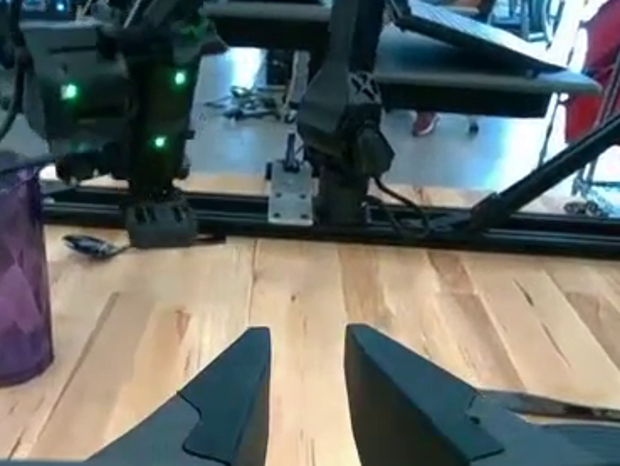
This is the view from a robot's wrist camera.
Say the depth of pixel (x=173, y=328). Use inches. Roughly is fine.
roughly 18 in
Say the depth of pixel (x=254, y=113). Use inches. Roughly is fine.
roughly 145 in
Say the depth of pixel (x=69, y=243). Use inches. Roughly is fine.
roughly 21 in
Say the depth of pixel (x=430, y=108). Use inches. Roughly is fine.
roughly 35 in
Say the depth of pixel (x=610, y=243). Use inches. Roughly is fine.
roughly 26 in
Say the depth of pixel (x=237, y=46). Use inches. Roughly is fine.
roughly 34 in
